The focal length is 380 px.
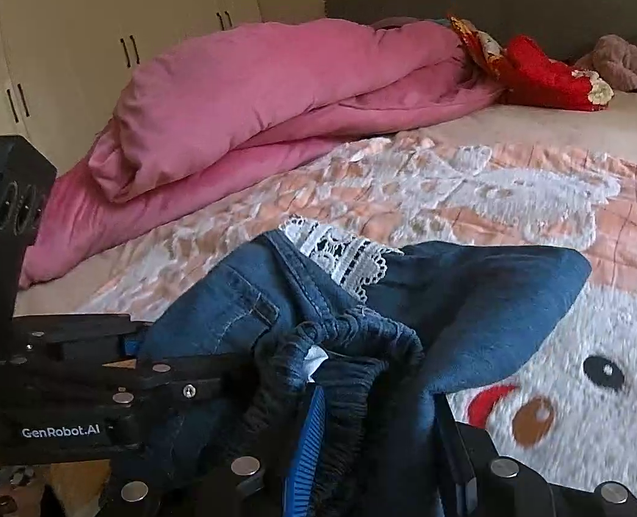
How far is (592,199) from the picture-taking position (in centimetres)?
34.1

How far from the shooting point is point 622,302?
8.39 inches

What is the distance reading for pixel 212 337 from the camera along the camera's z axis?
0.158 meters

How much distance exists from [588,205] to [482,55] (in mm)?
814

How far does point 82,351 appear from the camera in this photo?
156mm

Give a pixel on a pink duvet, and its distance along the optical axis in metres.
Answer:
[268,97], 0.553 metres

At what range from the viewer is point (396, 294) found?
6.85 inches

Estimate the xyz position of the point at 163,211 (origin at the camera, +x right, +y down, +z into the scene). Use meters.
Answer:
(-0.279, -0.090, 0.632)

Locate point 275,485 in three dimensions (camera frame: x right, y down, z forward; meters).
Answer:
(-0.011, 0.048, 0.070)

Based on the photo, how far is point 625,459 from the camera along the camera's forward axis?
4.78 inches

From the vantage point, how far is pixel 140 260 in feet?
1.726

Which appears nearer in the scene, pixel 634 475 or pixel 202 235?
pixel 634 475

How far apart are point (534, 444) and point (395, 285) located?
11.4 cm

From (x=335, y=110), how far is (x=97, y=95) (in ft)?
6.452

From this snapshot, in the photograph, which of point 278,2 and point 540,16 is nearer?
point 540,16

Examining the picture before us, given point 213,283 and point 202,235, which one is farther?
point 202,235

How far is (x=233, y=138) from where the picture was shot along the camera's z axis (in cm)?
56.3

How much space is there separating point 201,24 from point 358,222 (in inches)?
101.61

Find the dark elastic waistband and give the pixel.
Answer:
(341, 366)
